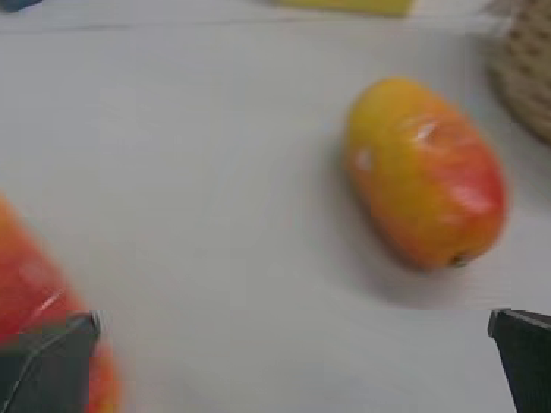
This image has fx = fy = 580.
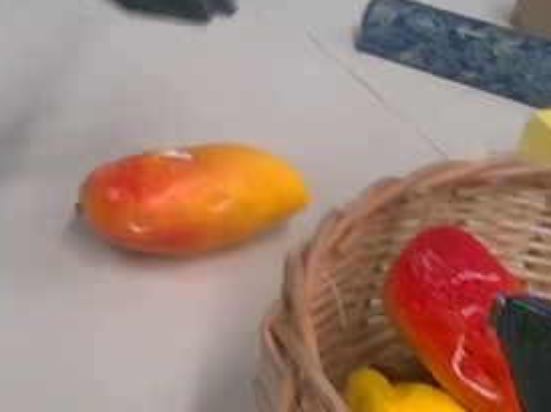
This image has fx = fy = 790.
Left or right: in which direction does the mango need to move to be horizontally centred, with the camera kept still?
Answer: right
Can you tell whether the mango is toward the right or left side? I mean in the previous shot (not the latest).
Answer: right
